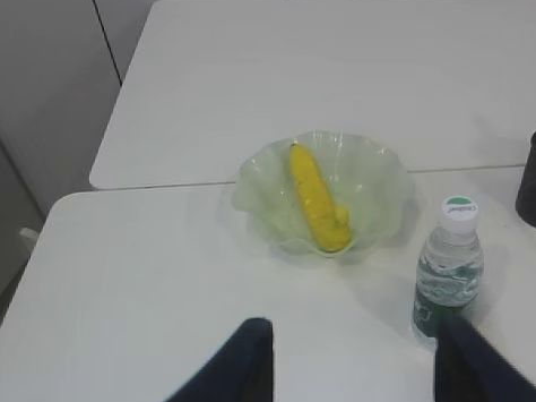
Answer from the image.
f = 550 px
- I'd like to know the width of the pale green ruffled plate. (in centimeters)
- About 20.8cm across.
- Give the depth of the pale green ruffled plate relative to the camera. (in centimeters)
- 73.5cm.
